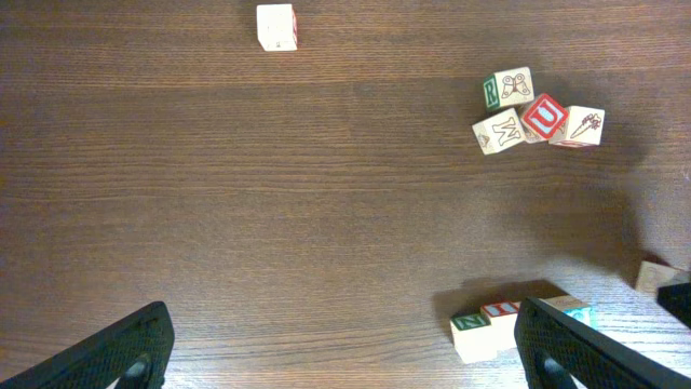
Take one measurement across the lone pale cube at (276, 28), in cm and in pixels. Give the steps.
True size ≈ 3.4 cm
Edge pixels: (257, 28), (296, 28)
Size in the image = 296 - 257 = 39 px
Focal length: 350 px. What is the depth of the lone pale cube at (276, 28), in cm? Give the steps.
Distance = focal length × true size / size in the image = 350 × 3.4 / 39 = 30.5 cm
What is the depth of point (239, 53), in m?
0.333
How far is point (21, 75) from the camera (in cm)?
33.5
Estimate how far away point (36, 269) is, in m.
0.342
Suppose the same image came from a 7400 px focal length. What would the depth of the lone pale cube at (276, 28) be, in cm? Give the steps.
Distance = focal length × true size / size in the image = 7400 × 3.4 / 39 = 645.1 cm
